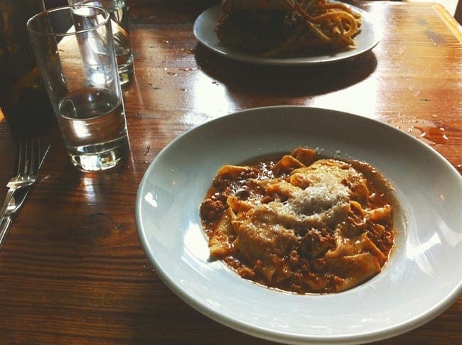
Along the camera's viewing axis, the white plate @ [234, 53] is 84.4 centimeters out.
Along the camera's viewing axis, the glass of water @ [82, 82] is 65.4 centimeters out.
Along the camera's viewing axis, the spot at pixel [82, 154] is 65.4 centimeters out.
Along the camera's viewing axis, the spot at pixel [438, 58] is 85.8 centimeters out.
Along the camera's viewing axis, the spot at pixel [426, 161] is 61.1 centimeters out.
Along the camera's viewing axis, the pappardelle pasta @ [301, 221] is 56.9 centimeters out.
